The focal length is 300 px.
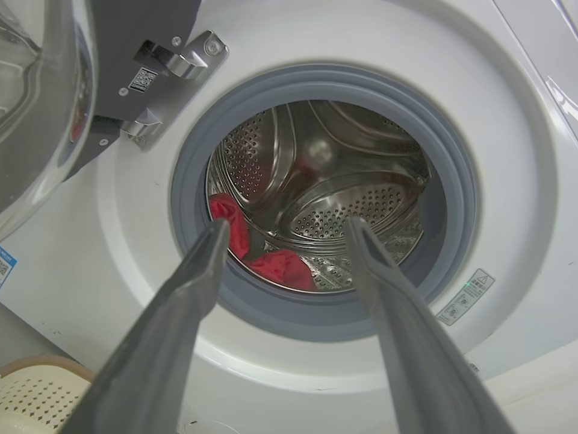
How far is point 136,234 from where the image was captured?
385 millimetres

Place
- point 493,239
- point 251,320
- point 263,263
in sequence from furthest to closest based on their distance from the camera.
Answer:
point 263,263 → point 251,320 → point 493,239

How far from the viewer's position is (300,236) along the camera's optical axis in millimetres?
811

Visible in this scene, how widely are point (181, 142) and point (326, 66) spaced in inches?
6.80

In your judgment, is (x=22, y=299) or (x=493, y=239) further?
(x=22, y=299)

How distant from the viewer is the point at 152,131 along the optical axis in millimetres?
317

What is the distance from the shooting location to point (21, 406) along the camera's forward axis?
395 mm

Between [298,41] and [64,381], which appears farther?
[64,381]

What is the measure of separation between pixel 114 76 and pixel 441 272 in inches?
14.81

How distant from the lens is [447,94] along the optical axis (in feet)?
0.883

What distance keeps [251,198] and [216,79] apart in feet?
1.628

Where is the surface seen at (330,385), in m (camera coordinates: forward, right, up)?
(0.436, 0.059, -0.244)

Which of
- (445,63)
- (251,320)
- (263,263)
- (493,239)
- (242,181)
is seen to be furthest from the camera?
(242,181)

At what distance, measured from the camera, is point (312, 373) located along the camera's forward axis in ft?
1.459

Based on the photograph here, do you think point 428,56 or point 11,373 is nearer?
point 428,56

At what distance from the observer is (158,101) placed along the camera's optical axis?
302mm

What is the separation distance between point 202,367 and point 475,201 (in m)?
0.425

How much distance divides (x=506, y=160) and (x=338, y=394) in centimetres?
37.0

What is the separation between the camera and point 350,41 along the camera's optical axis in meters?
0.264

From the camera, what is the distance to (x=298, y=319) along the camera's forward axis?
1.390 feet

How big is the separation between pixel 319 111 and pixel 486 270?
453 millimetres

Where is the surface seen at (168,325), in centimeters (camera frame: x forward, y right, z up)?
(7.3, -2.9, -2.7)

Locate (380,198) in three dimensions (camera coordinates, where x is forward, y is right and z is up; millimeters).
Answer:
(738, 227, 47)
